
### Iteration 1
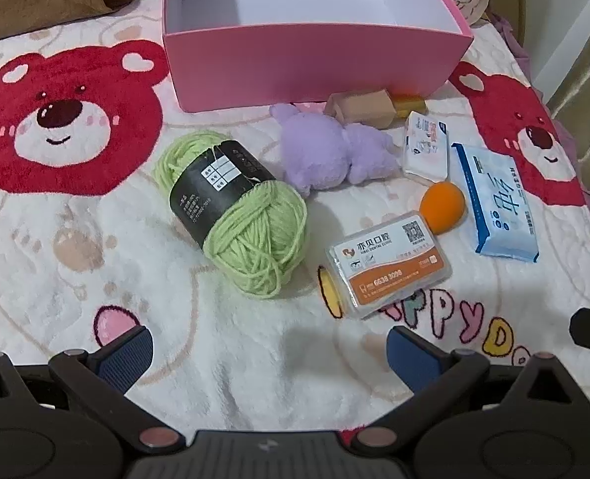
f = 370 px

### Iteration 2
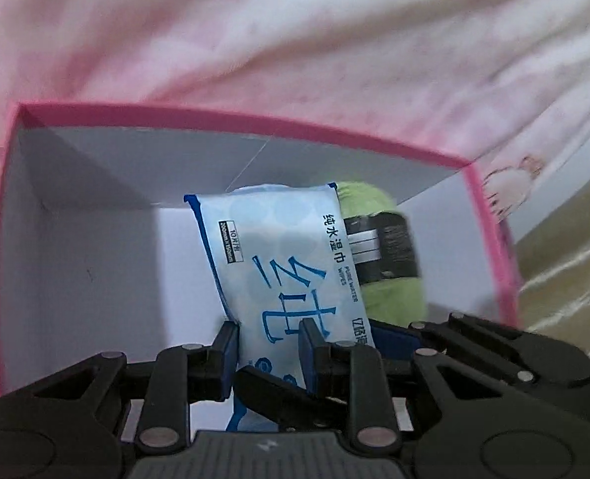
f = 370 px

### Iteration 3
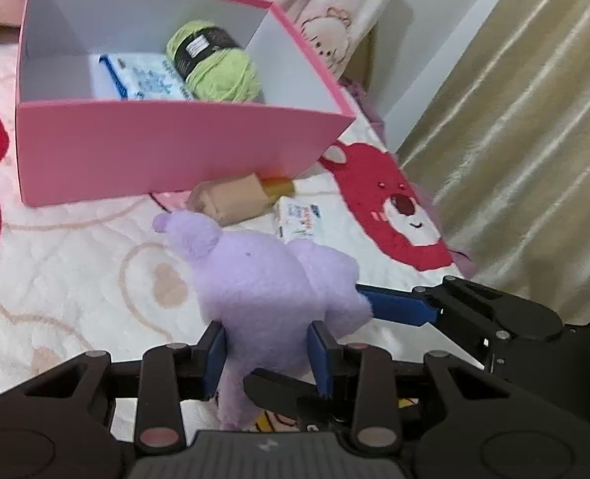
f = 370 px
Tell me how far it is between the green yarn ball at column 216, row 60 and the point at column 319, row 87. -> 10.7 cm
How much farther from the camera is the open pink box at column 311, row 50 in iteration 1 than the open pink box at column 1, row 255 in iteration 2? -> 18.5 cm
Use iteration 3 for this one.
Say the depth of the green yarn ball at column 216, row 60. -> 33.3 cm
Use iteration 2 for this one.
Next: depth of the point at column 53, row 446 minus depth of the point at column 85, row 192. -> -14.2 cm
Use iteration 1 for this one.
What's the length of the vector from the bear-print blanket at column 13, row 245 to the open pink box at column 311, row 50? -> 31.0 cm
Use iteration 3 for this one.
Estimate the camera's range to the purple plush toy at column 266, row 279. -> 15.2 cm
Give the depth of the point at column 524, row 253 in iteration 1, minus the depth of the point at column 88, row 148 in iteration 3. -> 10.4 cm
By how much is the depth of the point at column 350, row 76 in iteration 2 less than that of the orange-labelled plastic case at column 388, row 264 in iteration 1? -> 5.6 cm
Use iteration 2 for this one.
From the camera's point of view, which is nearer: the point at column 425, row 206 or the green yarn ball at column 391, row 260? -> the green yarn ball at column 391, row 260
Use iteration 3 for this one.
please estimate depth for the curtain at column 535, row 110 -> 60.4 cm
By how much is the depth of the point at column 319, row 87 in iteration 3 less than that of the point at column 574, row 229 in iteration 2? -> 17.9 cm
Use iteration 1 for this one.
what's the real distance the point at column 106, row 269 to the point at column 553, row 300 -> 41.6 cm
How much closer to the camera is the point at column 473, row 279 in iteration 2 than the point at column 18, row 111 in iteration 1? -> 5.8 cm
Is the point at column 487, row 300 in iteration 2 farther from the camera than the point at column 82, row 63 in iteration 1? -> no
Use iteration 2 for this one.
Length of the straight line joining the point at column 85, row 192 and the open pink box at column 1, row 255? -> 9.5 cm
